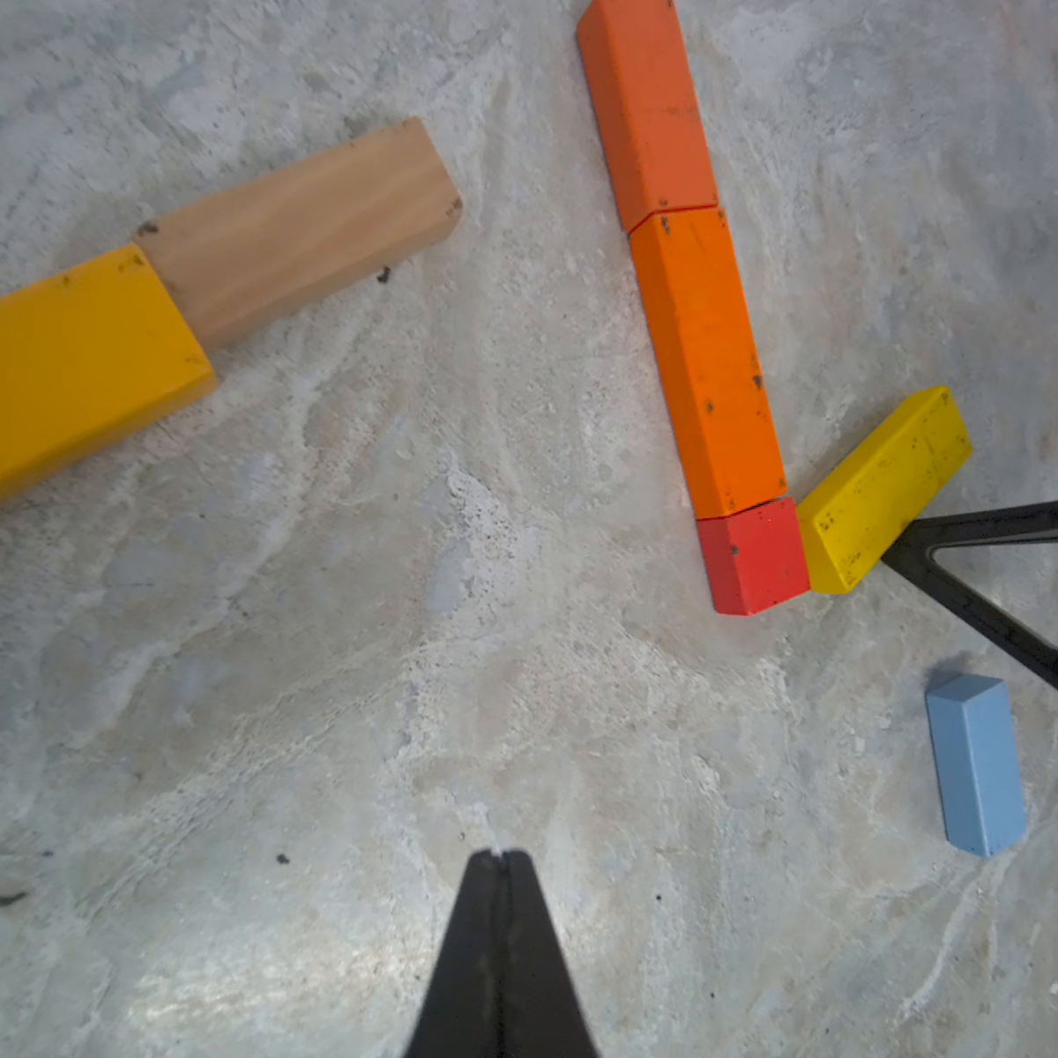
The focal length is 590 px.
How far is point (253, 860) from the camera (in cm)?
14.3
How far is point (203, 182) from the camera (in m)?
0.143
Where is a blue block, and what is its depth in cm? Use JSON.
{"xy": [975, 765], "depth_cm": 23.0}
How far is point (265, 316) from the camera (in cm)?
14.1
